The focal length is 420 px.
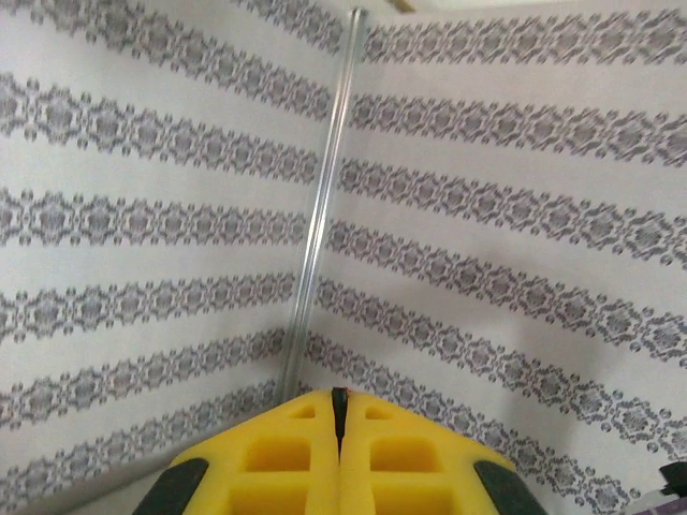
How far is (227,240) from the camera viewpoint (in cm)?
79.9

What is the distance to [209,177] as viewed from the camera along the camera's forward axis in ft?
2.40

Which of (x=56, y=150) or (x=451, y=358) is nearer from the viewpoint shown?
(x=56, y=150)

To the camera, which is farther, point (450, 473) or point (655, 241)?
point (655, 241)

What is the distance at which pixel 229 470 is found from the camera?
0.06 meters

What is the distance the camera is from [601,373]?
641 millimetres

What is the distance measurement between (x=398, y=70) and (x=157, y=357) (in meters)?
0.71

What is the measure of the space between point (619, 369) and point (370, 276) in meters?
0.46

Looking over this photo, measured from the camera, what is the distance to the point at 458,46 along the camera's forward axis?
2.466ft

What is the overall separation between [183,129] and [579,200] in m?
0.63

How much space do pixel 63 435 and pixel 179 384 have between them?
0.20m

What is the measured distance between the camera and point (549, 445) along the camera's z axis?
27.23 inches

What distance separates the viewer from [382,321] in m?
0.88

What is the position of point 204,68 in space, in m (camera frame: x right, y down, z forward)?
(-0.211, -0.308, 0.670)

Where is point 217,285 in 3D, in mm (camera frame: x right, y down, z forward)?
(-228, 48, 809)

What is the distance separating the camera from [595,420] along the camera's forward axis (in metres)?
0.65

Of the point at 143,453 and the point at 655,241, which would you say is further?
the point at 143,453
